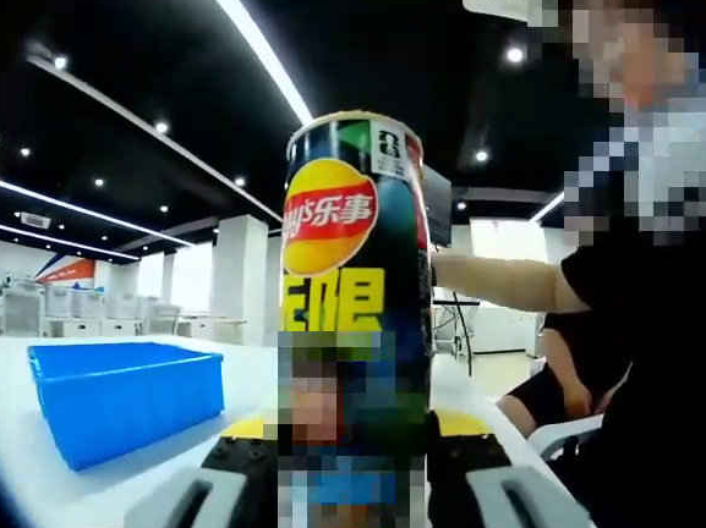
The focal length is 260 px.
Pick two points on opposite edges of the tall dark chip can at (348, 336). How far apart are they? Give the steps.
True size ≈ 5.6 cm
Edge pixels: (279, 336), (431, 338)
Apparent size = √((431 - 279)² + (338 - 336)²) = 152 px
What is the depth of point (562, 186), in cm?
304.6
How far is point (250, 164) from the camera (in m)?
3.08
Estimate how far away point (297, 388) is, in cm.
8.6
